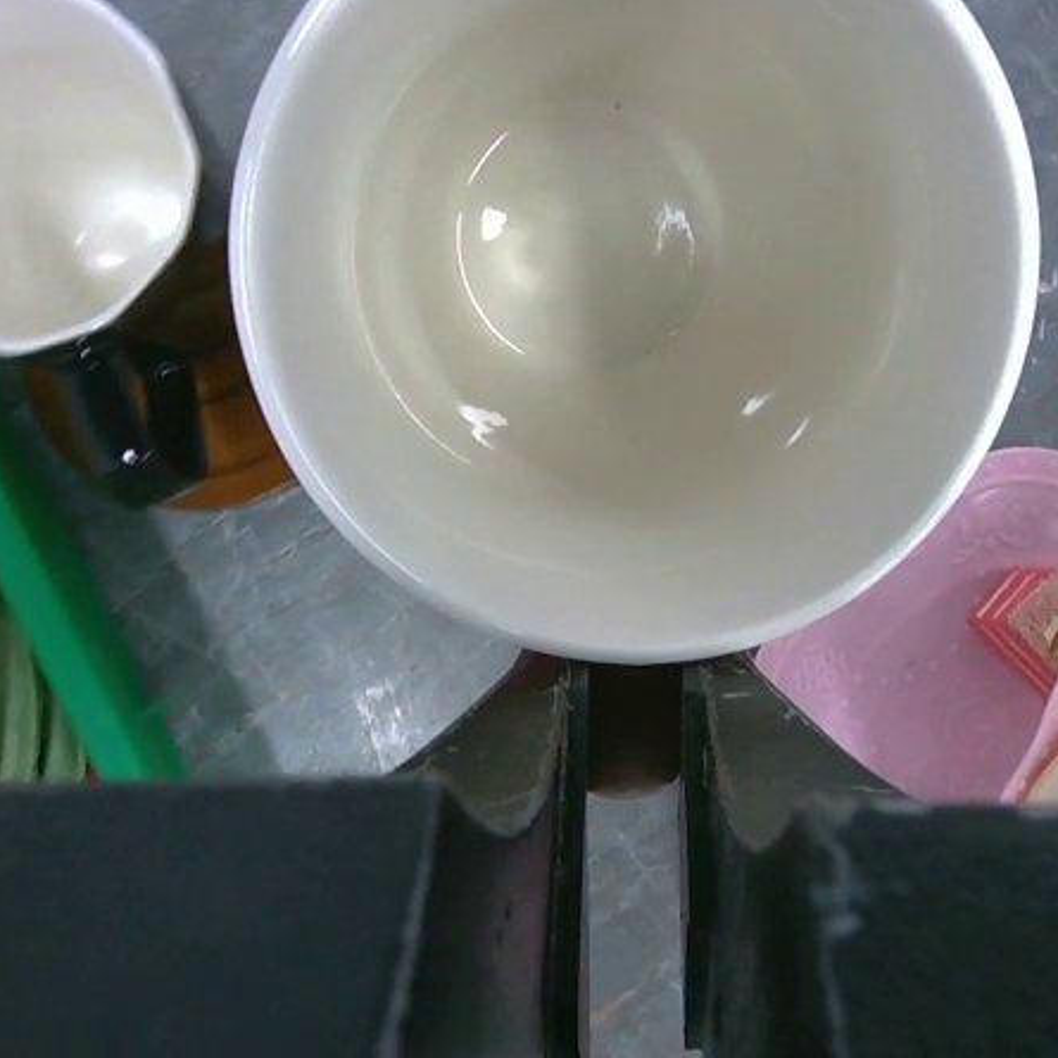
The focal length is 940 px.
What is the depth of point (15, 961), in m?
0.031
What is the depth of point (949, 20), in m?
0.100
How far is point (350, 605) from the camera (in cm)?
31.6
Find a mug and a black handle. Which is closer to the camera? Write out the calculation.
Mug: at (750, 405), depth ≈ 13.6 cm
Black handle: at (148, 457), depth ≈ 21.7 cm
Depths: 13.6 < 21.7
Closer to the camera: mug
